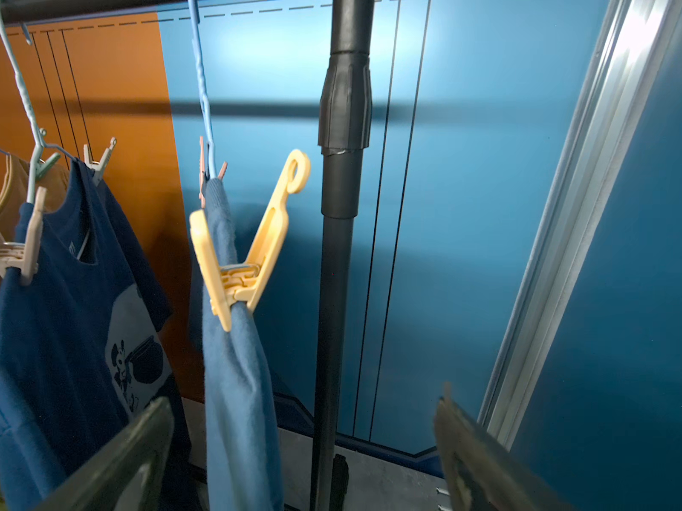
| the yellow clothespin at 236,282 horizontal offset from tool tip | 2.7 cm left. |
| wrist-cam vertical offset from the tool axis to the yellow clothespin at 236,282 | 2.7 cm up. |
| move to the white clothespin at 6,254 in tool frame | 19.1 cm left, 0.3 cm up and 9.8 cm forward. |
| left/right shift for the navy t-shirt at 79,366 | 19.3 cm left. |
